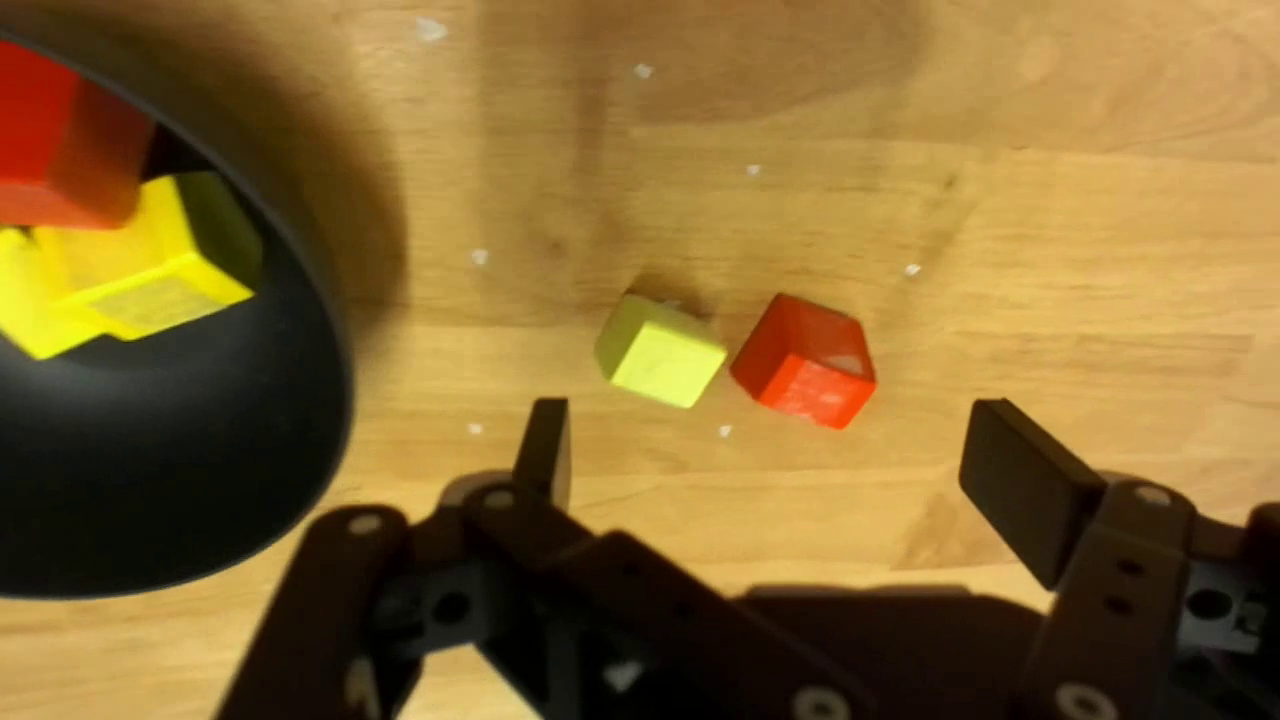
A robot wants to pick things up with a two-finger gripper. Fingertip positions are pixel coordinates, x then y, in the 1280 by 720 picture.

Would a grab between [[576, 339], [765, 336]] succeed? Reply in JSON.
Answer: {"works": false, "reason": "blocked"}

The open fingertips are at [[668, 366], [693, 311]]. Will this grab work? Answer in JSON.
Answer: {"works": false, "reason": "too_narrow"}

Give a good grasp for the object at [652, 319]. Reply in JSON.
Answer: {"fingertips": [[634, 400], [698, 260]]}

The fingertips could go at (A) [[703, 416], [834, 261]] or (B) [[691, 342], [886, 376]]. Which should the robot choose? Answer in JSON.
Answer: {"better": "A", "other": "blocked"}

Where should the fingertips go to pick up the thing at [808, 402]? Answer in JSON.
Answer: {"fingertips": [[784, 417], [850, 282]]}

